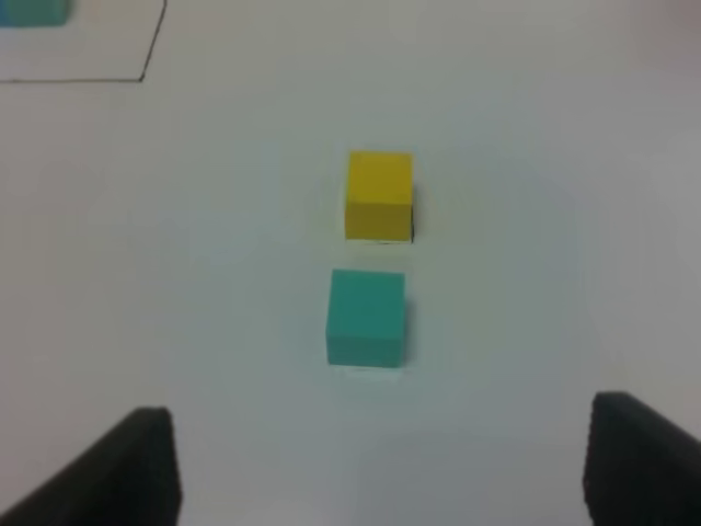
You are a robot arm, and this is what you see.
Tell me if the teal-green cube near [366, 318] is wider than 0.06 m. No.
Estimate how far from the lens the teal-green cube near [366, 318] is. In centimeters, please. 35.3 cm.
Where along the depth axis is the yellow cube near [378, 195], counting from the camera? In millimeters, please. 399 mm.
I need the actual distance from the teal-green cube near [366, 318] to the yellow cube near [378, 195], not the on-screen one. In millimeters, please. 84 mm.
